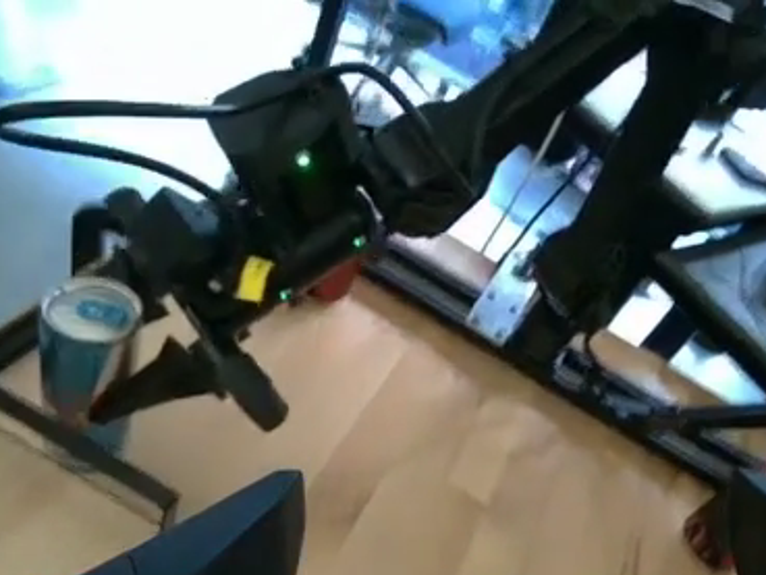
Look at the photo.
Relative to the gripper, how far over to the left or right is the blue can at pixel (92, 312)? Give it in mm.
Roughly 206 mm to the left for the blue can at pixel (92, 312).
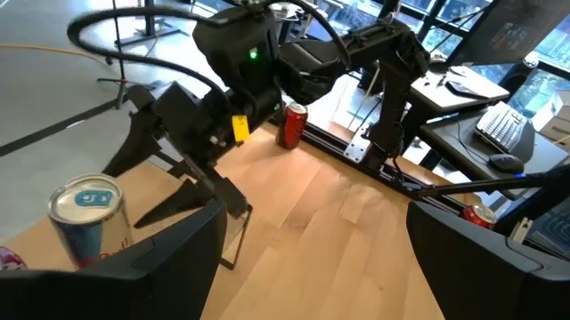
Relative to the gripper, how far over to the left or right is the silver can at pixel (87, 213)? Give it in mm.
Roughly 165 mm to the left for the silver can at pixel (87, 213).
